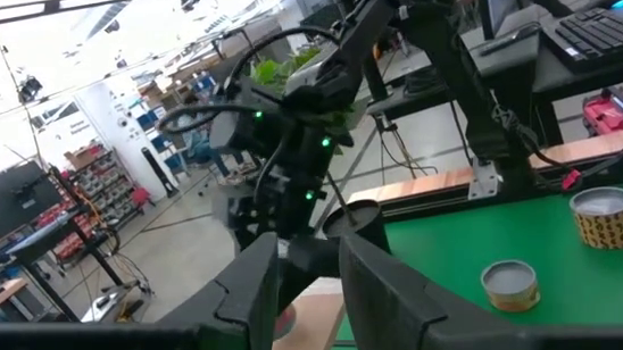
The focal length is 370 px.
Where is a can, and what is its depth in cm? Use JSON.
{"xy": [508, 281], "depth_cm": 49.6}
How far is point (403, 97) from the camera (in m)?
1.151
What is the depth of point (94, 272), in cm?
393.6
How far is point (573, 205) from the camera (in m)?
0.517
